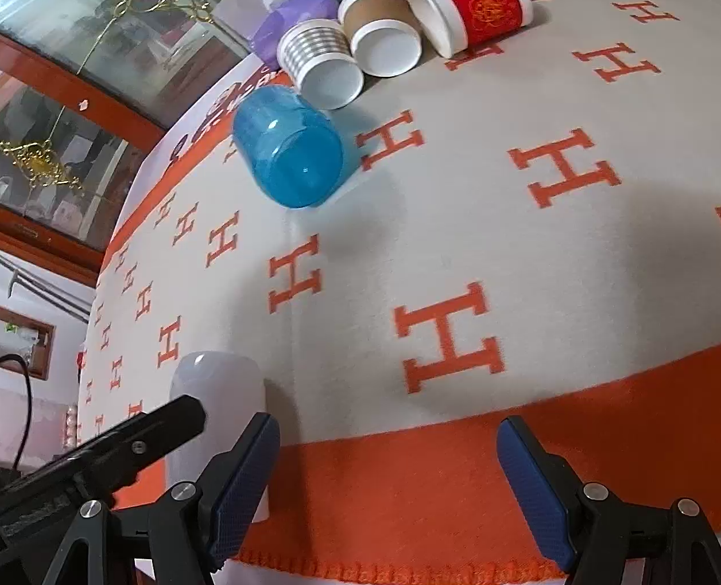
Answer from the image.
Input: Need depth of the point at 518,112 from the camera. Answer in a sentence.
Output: The camera sees the point at 518,112 at a depth of 18.0 centimetres.
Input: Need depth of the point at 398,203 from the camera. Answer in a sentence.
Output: The camera sees the point at 398,203 at a depth of 20.4 centimetres.
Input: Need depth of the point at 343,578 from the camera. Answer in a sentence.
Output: The camera sees the point at 343,578 at a depth of 13.6 centimetres.
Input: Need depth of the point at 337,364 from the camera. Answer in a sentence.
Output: The camera sees the point at 337,364 at a depth of 18.6 centimetres.
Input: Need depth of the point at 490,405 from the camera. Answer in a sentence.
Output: The camera sees the point at 490,405 at a depth of 13.5 centimetres.
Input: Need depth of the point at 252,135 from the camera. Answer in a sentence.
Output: The camera sees the point at 252,135 at a depth of 22.7 centimetres.
